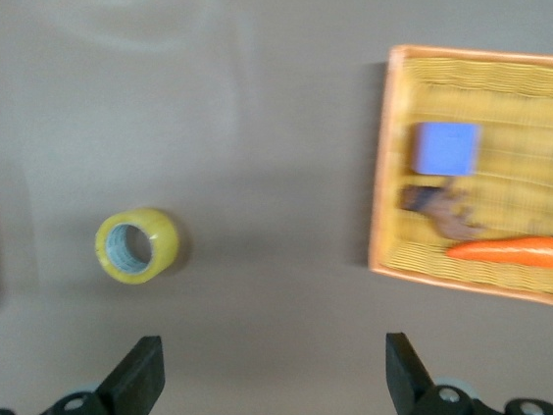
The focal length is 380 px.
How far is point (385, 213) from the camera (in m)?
0.482
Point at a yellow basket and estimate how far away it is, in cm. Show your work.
Location: (541, 109)
Endpoints: (490, 293), (507, 53)
Apparent size = √((507 - 490)² + (293 - 53)²) = 241 px
Physical size ≈ 28.1 cm
Distance from the camera = focal length × physical size / apparent size = 380 × 28.1 / 241 = 44.3 cm
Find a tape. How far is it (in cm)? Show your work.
Location: (115, 254)
Endpoints: (100, 263), (174, 226)
Apparent size = √((174 - 100)² + (263 - 226)²) = 83 px
Physical size ≈ 11.6 cm
Distance from the camera = focal length × physical size / apparent size = 380 × 11.6 / 83 = 53.1 cm
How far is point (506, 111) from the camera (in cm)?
48.6
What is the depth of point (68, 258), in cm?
62.3
